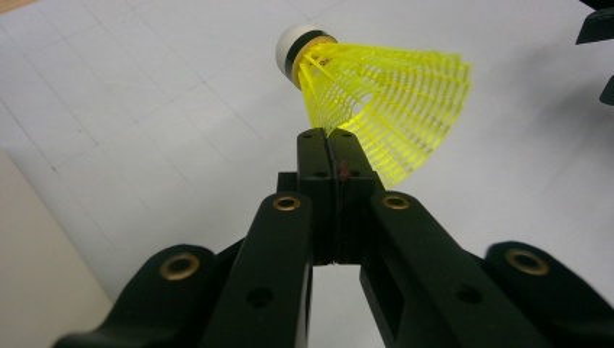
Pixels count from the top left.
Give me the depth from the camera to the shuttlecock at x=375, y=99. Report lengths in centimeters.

Estimated at 12.1 centimeters.

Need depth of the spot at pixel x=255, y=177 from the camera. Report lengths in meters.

About 0.226 meters from the camera.

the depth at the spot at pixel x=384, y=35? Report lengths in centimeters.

It's roughly 30.2 centimeters from the lens.

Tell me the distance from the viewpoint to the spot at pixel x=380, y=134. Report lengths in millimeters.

It's about 125 millimeters away.

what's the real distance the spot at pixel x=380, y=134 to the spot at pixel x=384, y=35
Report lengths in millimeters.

Roughly 217 millimeters in a straight line.

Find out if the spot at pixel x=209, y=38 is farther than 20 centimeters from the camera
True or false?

true

